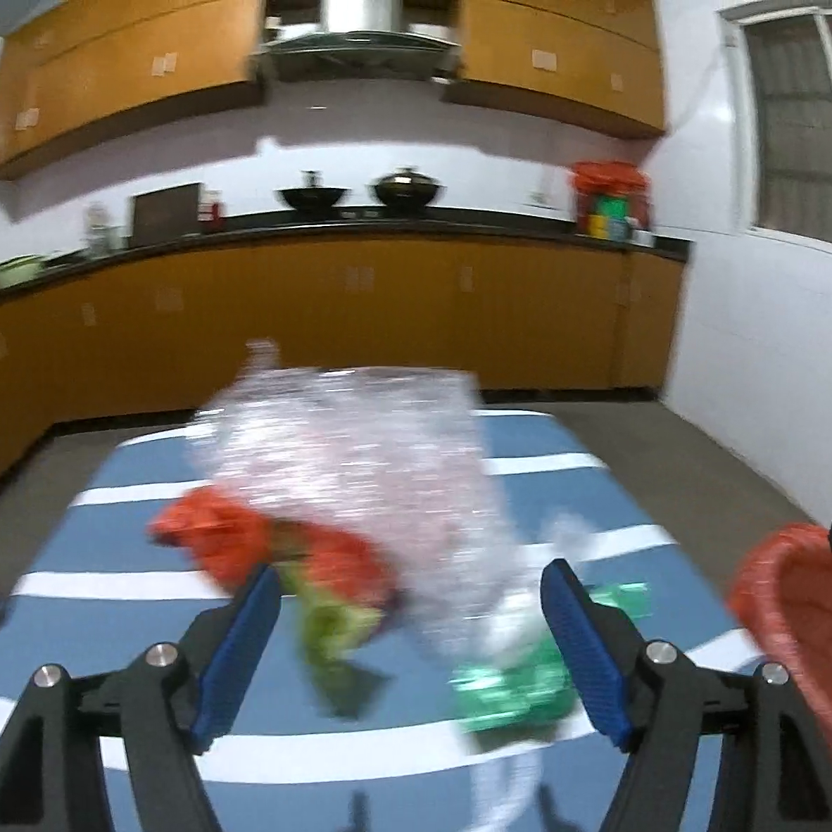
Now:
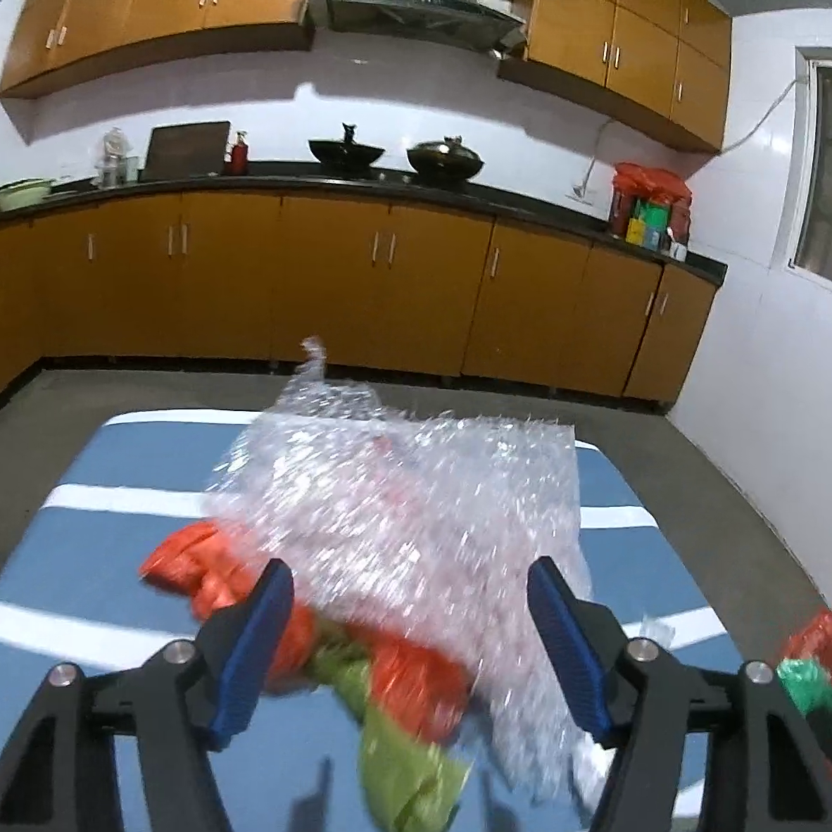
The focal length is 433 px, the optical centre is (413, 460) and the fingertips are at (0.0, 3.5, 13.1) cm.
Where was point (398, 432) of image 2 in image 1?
[337, 396]
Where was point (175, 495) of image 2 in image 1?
[176, 485]
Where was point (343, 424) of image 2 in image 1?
[293, 399]
